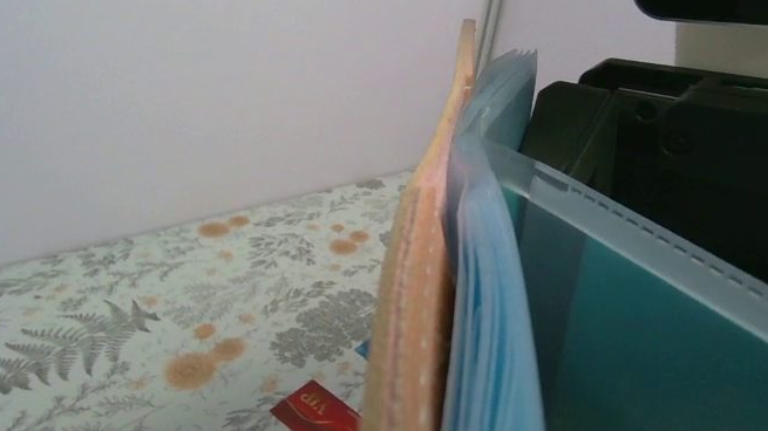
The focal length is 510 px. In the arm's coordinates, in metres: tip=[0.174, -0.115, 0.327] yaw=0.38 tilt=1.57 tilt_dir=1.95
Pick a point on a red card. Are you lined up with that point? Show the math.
Red card: pixel (313, 412)
Going straight down, the gripper lands at: (458, 383)
Error right in the picture ≈ -0.077 m
Error up in the picture ≈ 0.269 m (measured parallel to the ground, though from here the point appears below the landing spot)
Picture right, in the arm's axes = (cos(yaw), sin(yaw)) = (cos(0.38), sin(0.38)) = (0.929, 0.371)
Picture up, in the arm's axes = (-sin(yaw), cos(yaw)) = (-0.371, 0.929)
Move = error right * picture right + error up * picture up = -0.077 * (0.929, 0.371) + 0.269 * (-0.371, 0.929) = (-0.171, 0.221) m
New position = tip + move = (0.174, -0.115) + (-0.171, 0.221) = (0.003, 0.106) m
Distance to move = sqrt((-0.171)^2 + 0.221^2) = 0.279 m
Lined up (within 0.02 m)? 0.279 >= 0.02, so no
